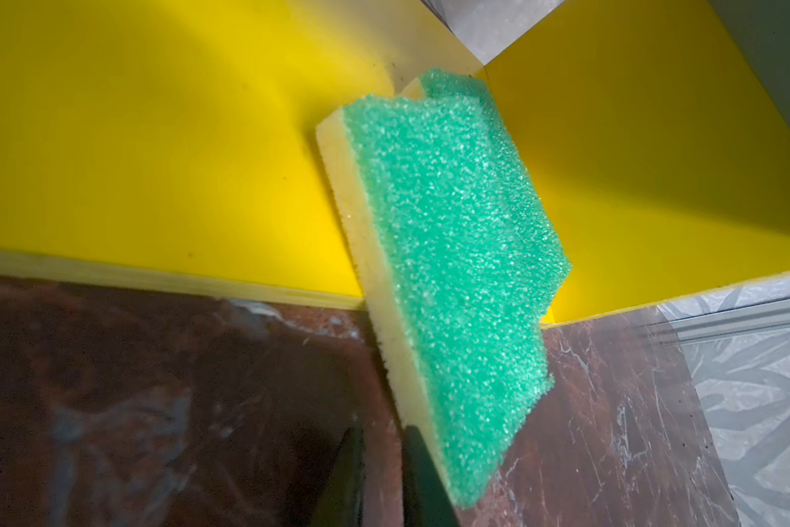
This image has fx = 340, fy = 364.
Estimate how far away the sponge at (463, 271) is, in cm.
10.6
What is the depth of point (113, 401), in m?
0.070
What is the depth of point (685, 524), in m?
0.295
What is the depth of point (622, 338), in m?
0.354
